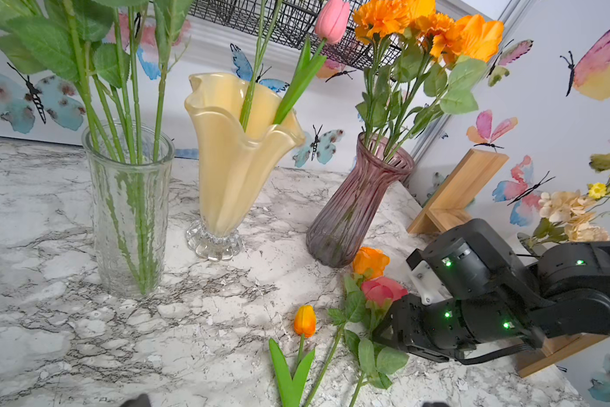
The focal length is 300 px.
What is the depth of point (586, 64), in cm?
62.6
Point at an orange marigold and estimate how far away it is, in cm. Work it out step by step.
Location: (381, 18)
Edge pixels: (356, 25), (407, 8)
Span in the image = sqrt((407 - 356)**2 + (25 - 8)**2) = 54 px
Actual span ~ 6.7 cm
Depth = focal length * actual span / span in the image = 300 * 6.7 / 54 = 37.2 cm
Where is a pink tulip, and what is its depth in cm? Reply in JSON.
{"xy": [331, 24], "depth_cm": 33.2}
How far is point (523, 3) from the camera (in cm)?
68.9
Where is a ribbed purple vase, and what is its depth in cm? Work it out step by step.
Location: (337, 231)
Edge pixels: (325, 264), (382, 158)
Span in the image = sqrt((382 - 325)**2 + (264 - 158)**2) = 120 px
Actual span ~ 20.2 cm
Depth = focal length * actual span / span in the image = 300 * 20.2 / 120 = 50.5 cm
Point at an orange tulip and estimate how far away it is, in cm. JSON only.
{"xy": [305, 317], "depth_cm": 42.3}
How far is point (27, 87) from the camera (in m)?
0.468
